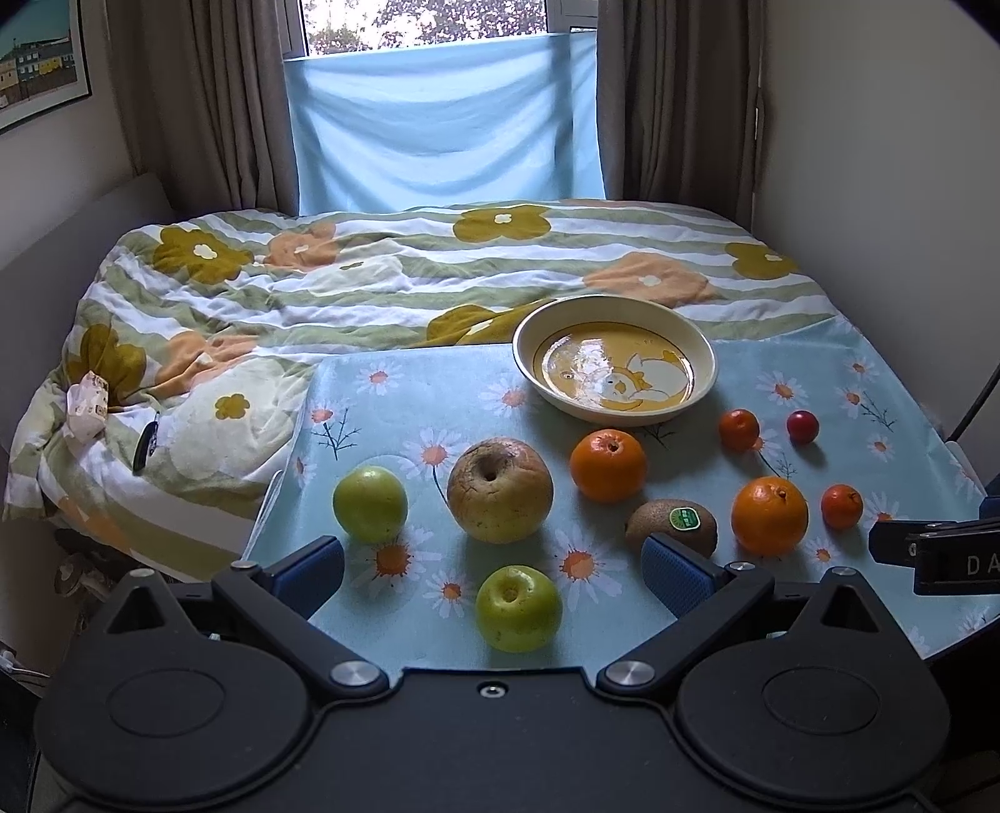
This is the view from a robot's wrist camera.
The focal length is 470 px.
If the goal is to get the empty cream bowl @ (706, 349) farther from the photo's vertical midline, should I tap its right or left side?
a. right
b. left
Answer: b
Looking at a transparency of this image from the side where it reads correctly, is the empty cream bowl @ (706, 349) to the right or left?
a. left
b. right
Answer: b
